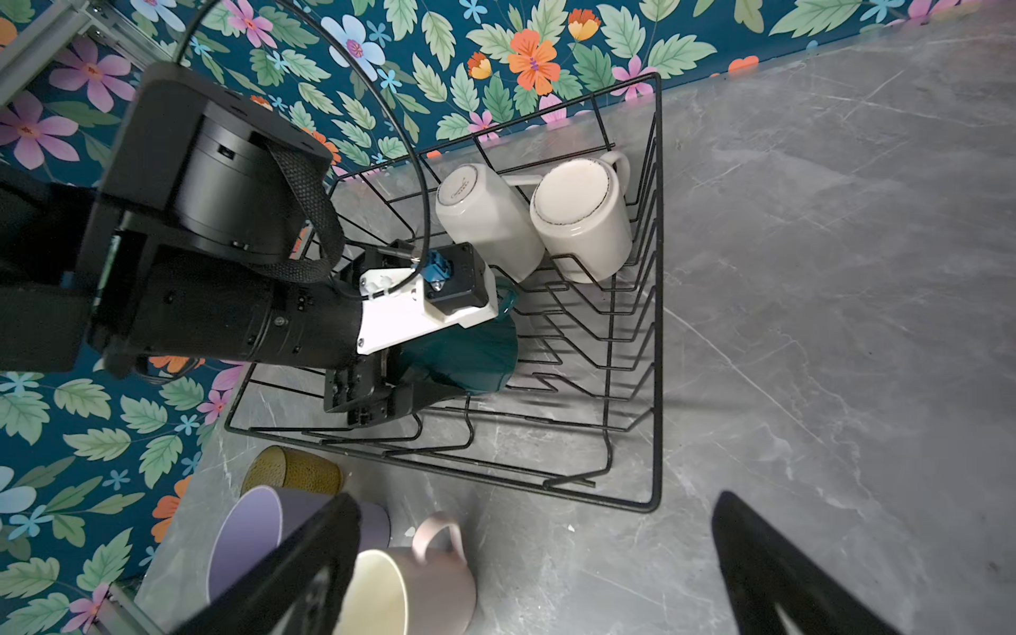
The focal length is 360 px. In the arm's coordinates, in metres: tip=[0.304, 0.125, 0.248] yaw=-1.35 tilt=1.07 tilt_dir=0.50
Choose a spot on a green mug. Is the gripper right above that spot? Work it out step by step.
Green mug: at (466, 357)
Going straight down, the gripper lands at: (663, 530)
Error right in the picture ≈ -0.108 m
Error up in the picture ≈ 0.107 m
Picture right, in the arm's axes = (cos(yaw), sin(yaw)) = (cos(-1.35), sin(-1.35)) = (0.219, -0.976)
Picture up, in the arm's axes = (-sin(yaw), cos(yaw)) = (0.976, 0.219)
Move = error right × picture right + error up × picture up = -0.108 × (0.219, -0.976) + 0.107 × (0.976, 0.219) = (0.081, 0.129) m
Goal = tip + move = (0.304, 0.125) + (0.081, 0.129) = (0.385, 0.254) m
Distance to move = √(0.081² + 0.129²) = 0.152 m
Lined up (within 0.02 m)? 0.152 ≥ 0.02, so no
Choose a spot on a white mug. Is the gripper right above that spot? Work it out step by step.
White mug: at (489, 220)
Going straight down, the gripper lands at: (663, 530)
Error right in the picture ≈ -0.092 m
Error up in the picture ≈ 0.232 m
Picture right, in the arm's axes = (cos(yaw), sin(yaw)) = (cos(-1.35), sin(-1.35)) = (0.219, -0.976)
Picture up, in the arm's axes = (-sin(yaw), cos(yaw)) = (0.976, 0.219)
Move = error right × picture right + error up × picture up = -0.092 × (0.219, -0.976) + 0.232 × (0.976, 0.219) = (0.206, 0.141) m
Goal = tip + move = (0.304, 0.125) + (0.206, 0.141) = (0.510, 0.266) m
Distance to move = √(0.206² + 0.141²) = 0.250 m
Lined up (within 0.02 m)? 0.250 ≥ 0.02, so no
